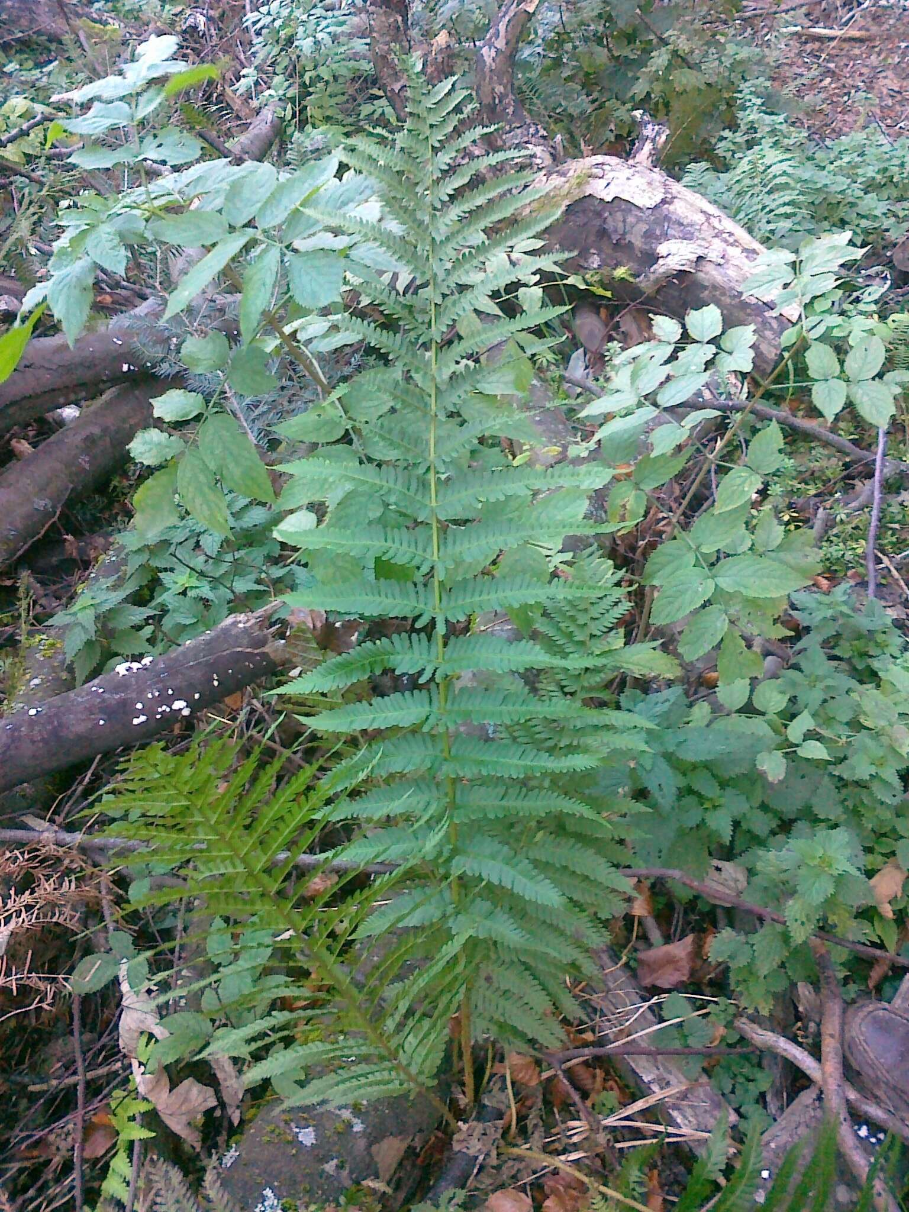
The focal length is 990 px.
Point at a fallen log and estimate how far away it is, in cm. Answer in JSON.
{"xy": [660, 245], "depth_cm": 165.6}
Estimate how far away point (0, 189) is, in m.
2.03
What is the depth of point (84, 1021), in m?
1.13
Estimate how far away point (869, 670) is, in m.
1.16
